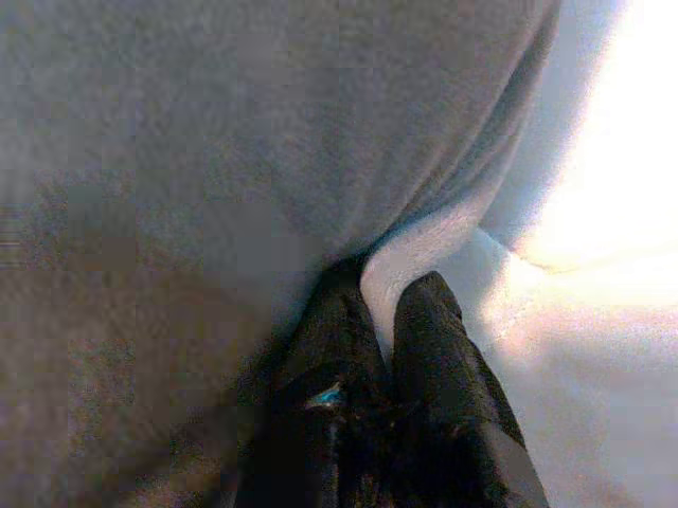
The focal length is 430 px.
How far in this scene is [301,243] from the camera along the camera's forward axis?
6.9 centimetres

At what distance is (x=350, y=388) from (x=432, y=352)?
14mm

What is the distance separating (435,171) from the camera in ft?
0.239

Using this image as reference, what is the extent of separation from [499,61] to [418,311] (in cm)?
4.0

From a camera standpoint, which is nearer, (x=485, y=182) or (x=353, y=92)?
(x=353, y=92)

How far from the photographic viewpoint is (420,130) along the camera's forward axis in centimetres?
6.4

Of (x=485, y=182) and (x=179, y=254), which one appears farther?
(x=485, y=182)

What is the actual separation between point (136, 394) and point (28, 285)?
0.064ft

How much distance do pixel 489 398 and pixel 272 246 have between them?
3.9 cm

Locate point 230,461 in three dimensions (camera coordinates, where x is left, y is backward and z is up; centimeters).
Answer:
(1.7, -6.8, -3.4)

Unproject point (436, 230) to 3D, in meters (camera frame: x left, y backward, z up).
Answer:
(-0.018, -0.079, 0.003)

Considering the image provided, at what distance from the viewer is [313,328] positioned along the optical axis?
0.068 metres

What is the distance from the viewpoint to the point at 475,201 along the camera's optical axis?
0.082 metres

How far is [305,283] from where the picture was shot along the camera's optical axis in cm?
7.4

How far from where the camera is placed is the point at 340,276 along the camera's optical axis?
0.247 ft

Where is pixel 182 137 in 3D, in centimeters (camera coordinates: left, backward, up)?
(2.0, -5.4, 1.4)

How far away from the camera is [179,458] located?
0.212ft

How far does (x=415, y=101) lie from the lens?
6.1cm

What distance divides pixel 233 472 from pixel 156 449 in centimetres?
1.3

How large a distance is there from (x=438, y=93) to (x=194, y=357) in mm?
52
